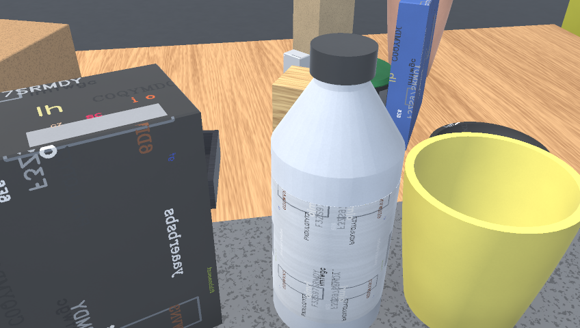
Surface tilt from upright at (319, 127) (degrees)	32
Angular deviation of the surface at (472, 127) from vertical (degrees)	29
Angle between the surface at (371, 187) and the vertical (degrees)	0
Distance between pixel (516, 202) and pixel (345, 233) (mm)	126
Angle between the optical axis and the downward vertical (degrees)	57
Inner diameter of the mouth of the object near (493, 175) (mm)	82
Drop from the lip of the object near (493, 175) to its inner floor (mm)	84
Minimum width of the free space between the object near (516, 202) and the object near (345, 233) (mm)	4
